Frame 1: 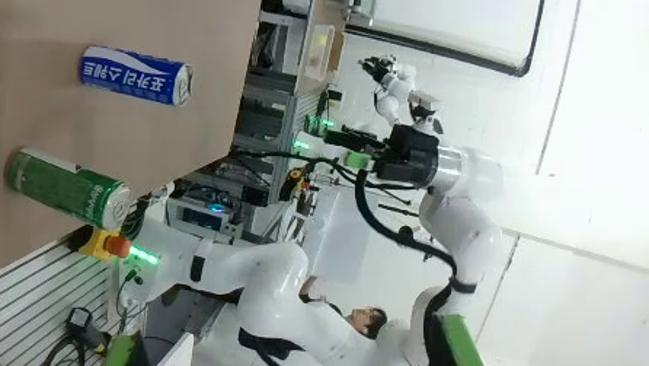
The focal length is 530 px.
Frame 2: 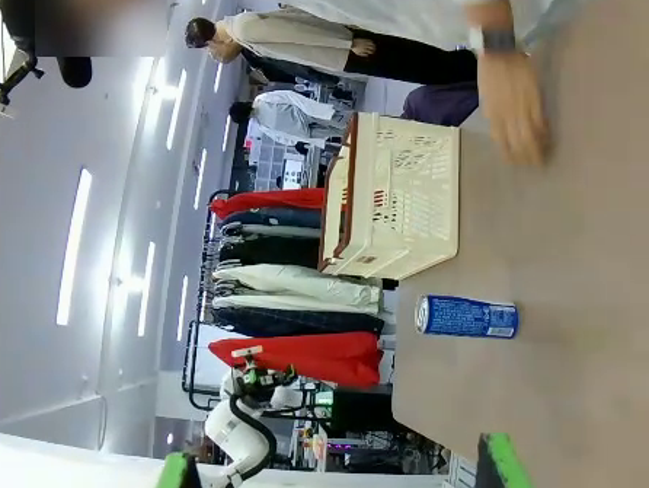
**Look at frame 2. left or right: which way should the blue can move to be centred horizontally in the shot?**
left

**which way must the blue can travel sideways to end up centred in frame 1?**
right

